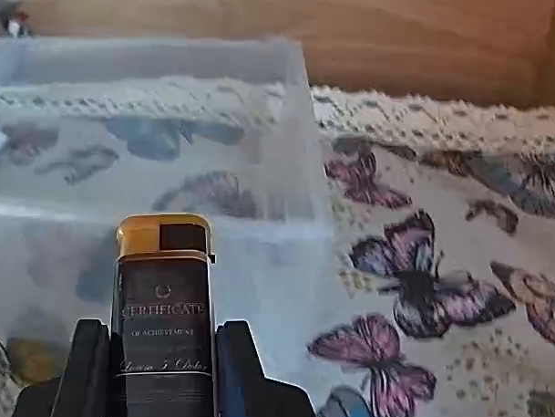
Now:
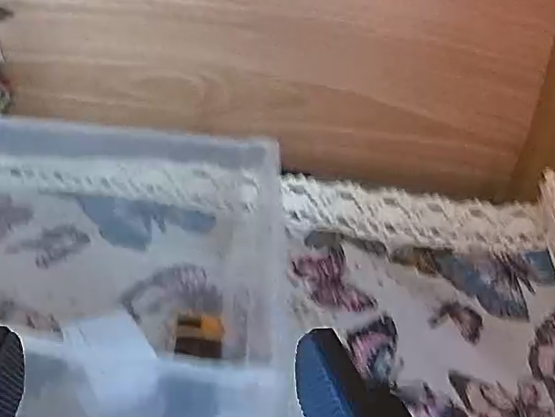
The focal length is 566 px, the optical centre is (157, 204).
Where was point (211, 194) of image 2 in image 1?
[238, 109]
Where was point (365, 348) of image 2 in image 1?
[405, 242]
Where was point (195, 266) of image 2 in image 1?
[226, 173]
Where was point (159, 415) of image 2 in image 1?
hidden
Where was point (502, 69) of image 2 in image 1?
out of view
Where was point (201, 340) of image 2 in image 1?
hidden
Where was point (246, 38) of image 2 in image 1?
out of view
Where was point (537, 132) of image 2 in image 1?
[553, 40]
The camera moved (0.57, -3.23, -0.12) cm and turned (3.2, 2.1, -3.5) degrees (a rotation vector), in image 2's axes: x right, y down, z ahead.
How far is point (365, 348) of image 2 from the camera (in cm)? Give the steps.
Match in image 1: (405, 242)
Lens distortion: too large to triangulate
Estimated depth ~ 26.4 cm
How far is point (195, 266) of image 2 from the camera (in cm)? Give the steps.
Match in image 1: (226, 173)
Lens distortion: small
Corrected for the turn = (226, 173) rotated by (-3.2, -2.1, 3.5) degrees = (206, 208)
Shift in y = 208 - 266 = -58 px
Pixels from centre = 208 - 204 = 4 px
Depth = (focal length * move down - pixels from centre * move ahead) / shift = (566 * (-3.23) - 4 * (-0.12)) / (-58) = (-1828.18 - (-0.48)) / (-58) = -1827.7 / (-58) = 31.5 cm
